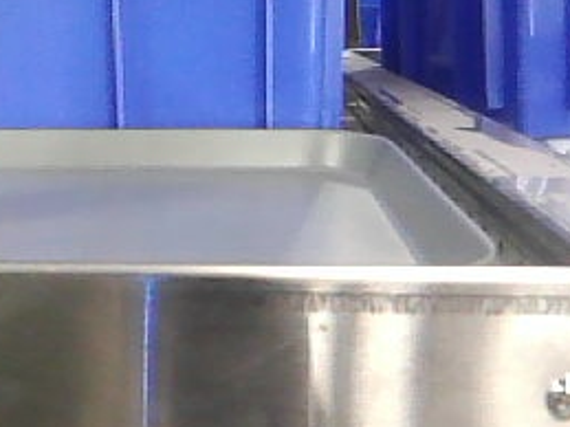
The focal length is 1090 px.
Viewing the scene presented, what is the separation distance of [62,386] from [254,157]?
25.2 cm

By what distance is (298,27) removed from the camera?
483 millimetres

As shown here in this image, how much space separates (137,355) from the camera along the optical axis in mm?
228

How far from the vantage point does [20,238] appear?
13.70 inches

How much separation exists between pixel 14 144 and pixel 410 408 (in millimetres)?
286

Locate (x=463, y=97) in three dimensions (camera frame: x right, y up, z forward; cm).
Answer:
(11.0, 7.2, 69.5)

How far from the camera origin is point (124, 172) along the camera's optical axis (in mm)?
454

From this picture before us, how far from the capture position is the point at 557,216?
0.909ft

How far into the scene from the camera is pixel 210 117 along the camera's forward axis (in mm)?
489

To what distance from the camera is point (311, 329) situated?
229 millimetres

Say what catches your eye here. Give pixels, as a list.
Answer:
- silver tray (355,210)

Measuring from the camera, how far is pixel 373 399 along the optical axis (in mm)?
233

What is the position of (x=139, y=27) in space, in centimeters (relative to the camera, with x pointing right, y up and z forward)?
(-6.4, 8.2, 47.6)

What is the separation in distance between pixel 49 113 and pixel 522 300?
30.6cm
